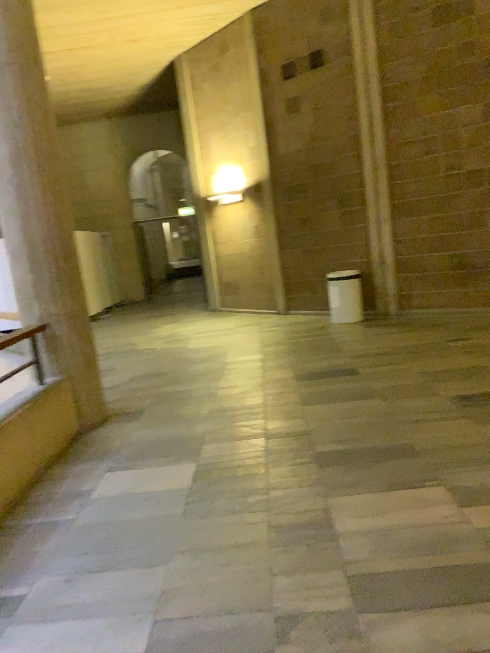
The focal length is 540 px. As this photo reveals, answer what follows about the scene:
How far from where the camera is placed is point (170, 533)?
106 inches

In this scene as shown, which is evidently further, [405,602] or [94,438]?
[94,438]

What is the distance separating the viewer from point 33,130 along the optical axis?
4094 millimetres

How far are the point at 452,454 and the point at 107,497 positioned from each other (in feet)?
6.61

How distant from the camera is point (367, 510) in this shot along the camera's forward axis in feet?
8.73

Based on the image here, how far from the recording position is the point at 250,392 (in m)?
4.83

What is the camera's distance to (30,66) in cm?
414

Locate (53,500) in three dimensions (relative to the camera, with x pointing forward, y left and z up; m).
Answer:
(3.25, 1.14, -1.08)

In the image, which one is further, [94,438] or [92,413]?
[92,413]

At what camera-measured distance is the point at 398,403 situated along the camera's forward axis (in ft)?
13.4

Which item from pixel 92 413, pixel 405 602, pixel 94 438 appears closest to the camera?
pixel 405 602

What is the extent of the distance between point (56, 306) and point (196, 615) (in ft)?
9.34

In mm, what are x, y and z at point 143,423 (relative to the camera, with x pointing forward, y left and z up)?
(4410, 817, -844)

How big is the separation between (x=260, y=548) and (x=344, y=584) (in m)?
0.45

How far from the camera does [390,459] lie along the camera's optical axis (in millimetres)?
3186

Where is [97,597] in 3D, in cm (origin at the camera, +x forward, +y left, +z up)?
(226, 61, -115)

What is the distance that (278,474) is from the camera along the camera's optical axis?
10.4 ft

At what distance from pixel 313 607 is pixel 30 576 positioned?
4.32ft

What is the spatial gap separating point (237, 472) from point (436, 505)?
117 centimetres

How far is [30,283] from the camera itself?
164 inches

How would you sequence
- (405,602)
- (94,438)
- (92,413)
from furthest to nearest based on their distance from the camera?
(92,413) > (94,438) > (405,602)

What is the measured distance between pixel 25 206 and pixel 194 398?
2117mm
